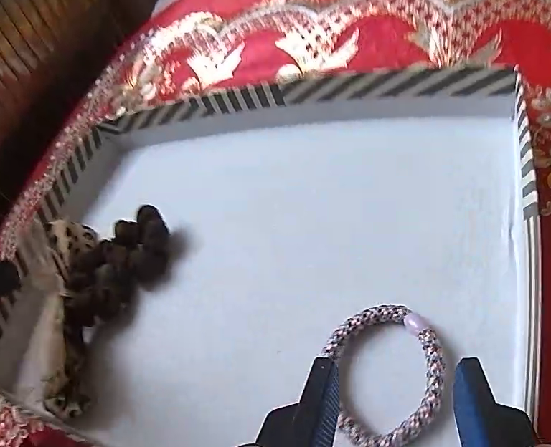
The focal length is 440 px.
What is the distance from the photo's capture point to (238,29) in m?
0.388

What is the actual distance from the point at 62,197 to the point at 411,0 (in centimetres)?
31.0

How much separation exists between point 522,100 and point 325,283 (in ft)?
0.437

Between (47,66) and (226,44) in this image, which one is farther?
(47,66)

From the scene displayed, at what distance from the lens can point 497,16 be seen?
10.50 inches

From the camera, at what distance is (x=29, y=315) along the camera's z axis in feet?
0.951

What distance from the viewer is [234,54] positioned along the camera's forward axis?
377 millimetres

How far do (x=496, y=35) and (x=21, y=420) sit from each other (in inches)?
16.73

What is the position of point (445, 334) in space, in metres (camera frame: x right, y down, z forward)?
(0.069, 0.046, 0.169)

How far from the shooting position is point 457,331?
0.551ft

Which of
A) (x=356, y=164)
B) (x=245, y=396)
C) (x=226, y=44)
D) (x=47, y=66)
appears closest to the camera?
(x=245, y=396)

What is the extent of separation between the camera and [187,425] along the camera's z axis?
0.195 metres

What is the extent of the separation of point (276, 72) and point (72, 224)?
19.5cm

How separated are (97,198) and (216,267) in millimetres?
162

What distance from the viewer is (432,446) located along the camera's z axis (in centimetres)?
14.4

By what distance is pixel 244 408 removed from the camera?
18.8cm

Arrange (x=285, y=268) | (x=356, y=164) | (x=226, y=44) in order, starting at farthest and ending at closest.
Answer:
1. (x=226, y=44)
2. (x=356, y=164)
3. (x=285, y=268)

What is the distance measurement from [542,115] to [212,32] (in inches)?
12.43

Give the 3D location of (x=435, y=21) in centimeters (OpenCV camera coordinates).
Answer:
(10.9, -15.2, 28.8)

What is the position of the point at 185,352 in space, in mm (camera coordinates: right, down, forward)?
(-49, 65, 221)

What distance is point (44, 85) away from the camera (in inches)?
22.74

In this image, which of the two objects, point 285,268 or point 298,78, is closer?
point 285,268

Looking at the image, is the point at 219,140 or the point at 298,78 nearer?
the point at 298,78
